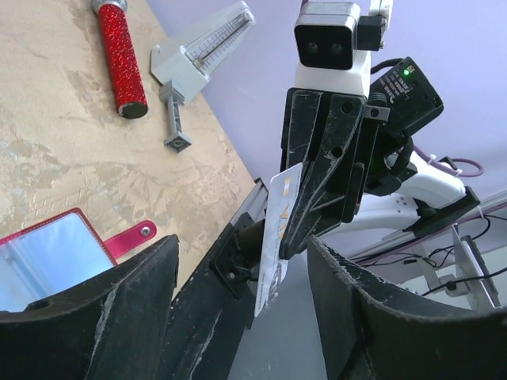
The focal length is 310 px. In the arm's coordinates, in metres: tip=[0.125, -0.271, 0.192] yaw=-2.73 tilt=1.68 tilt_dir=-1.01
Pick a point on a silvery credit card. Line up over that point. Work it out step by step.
Silvery credit card: pixel (283, 188)
Where the gripper would land: (26, 350)
Gap right in the image ≈ 0.009 m
Gap up in the image ≈ 0.039 m
Image right, in the arm's axes = (cos(yaw), sin(yaw)) = (cos(-2.73), sin(-2.73)) = (-0.916, -0.400)
Image up, in the arm's axes = (-sin(yaw), cos(yaw)) = (0.400, -0.916)
Move = gap right * image right + gap up * image up = 0.009 * (-0.916, -0.400) + 0.039 * (0.400, -0.916) = (0.007, -0.039) m
Target = tip + move = (0.125, -0.271) + (0.007, -0.039) = (0.132, -0.310) m
Length of the move = sqrt(0.007^2 + (-0.039)^2) = 0.040 m
Lined up before the move (within 0.02 m)? 0.040 >= 0.02, so no
